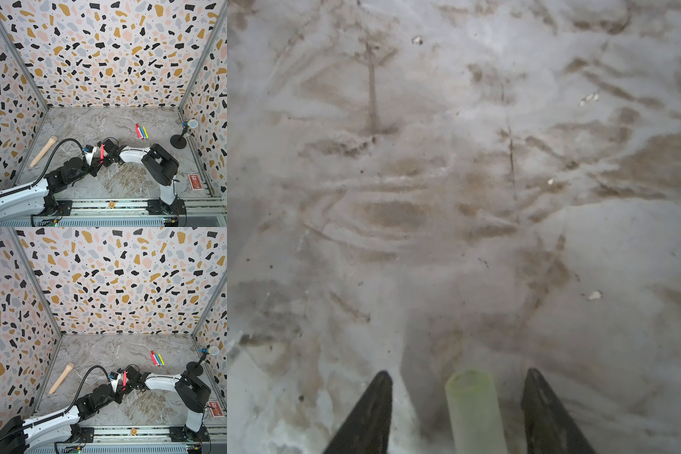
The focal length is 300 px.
Prompt: in my own camera frame should I move up or down so I'm pointing straight at the pale translucent greenish pen cap at column 477, row 417
Response: down

